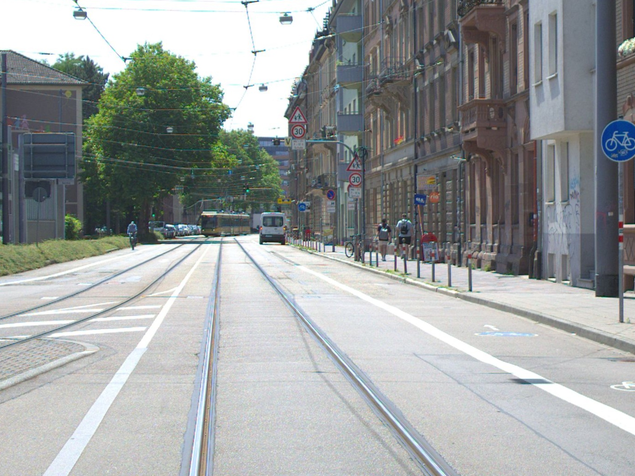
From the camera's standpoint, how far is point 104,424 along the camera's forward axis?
39.0 feet

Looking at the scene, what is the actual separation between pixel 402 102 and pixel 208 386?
197ft

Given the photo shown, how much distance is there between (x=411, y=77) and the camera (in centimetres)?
6770

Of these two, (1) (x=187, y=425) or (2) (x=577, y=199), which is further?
(2) (x=577, y=199)

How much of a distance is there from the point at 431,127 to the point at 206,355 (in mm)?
47233

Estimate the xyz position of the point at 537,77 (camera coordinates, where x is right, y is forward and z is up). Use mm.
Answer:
(5826, 42026, 4235)

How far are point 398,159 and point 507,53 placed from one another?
103 ft

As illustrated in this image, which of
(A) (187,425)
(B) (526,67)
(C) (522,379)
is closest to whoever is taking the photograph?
(A) (187,425)

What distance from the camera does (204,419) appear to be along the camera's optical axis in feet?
39.7

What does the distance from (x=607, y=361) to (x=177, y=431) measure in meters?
7.82

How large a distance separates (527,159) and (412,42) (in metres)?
28.1

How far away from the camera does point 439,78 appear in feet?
206

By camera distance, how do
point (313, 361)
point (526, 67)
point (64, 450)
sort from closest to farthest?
point (64, 450), point (313, 361), point (526, 67)

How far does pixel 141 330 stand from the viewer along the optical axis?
2213cm

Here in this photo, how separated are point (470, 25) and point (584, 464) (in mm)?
44849

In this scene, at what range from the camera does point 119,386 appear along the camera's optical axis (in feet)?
48.3

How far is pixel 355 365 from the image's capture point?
17.2 metres

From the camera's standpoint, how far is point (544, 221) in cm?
4218

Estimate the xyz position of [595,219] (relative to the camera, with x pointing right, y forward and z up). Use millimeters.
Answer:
(6234, 35431, 418)

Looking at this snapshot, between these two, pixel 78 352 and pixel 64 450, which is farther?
pixel 78 352

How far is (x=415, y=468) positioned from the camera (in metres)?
9.88

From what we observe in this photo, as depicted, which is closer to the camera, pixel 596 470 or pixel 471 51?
pixel 596 470

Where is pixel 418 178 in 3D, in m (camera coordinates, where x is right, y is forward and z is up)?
(4.54, 70.89, 2.64)
